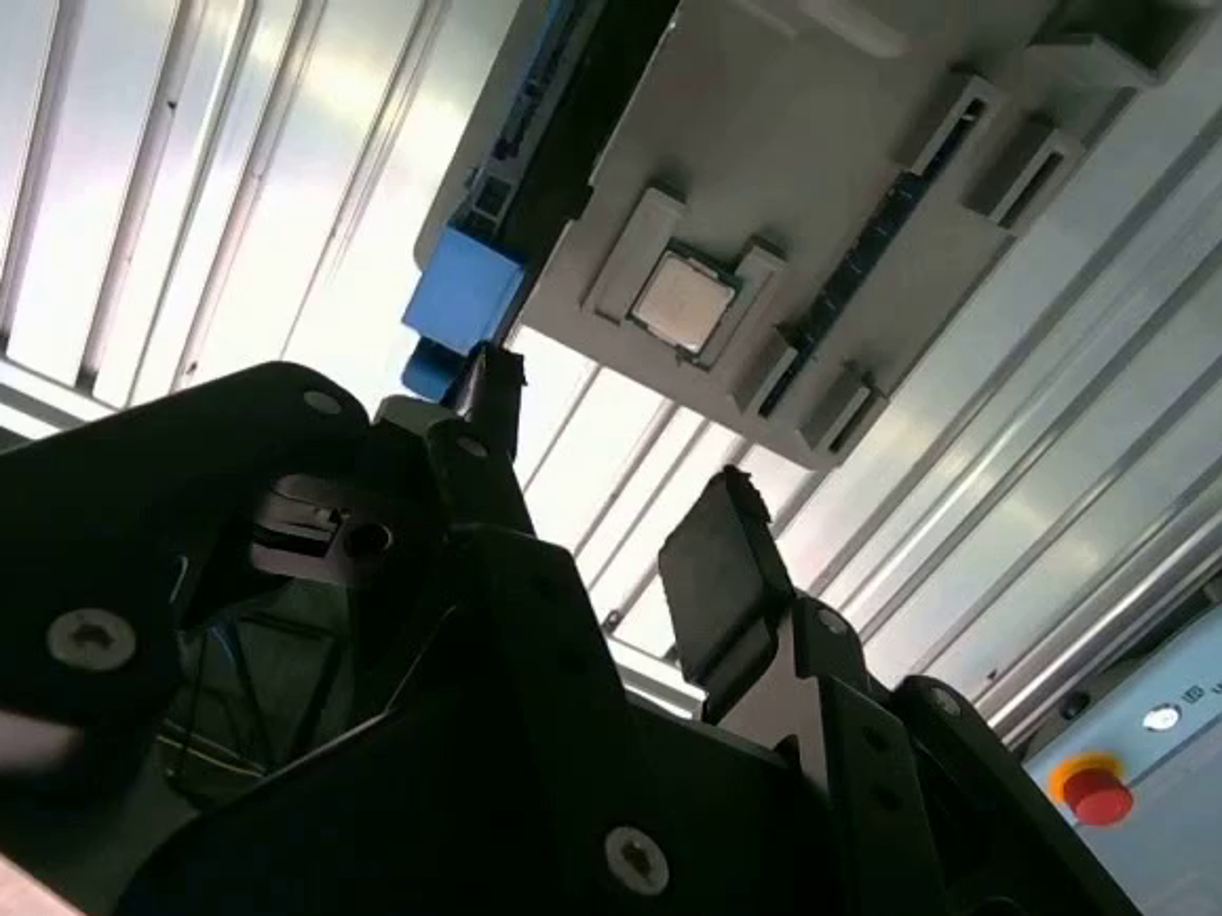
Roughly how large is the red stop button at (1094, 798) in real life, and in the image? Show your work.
Physical size: about 2.7 cm
Edges: (1075, 812), (1120, 781)
Size in pixels = sqrt((1120 - 1075)^2 + (812 - 781)^2) = 55 px
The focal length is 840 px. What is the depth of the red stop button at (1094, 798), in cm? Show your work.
Distance from the camera = focal length * physical size / size in pixels = 840 * 2.7 / 55 = 41.2 cm
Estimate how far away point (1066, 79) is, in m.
0.301
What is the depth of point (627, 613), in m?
0.440
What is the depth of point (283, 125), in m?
0.328
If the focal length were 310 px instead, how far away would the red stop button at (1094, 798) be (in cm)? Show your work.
Distance from the camera = focal length * physical size / size in pixels = 310 * 2.7 / 55 = 15.2 cm
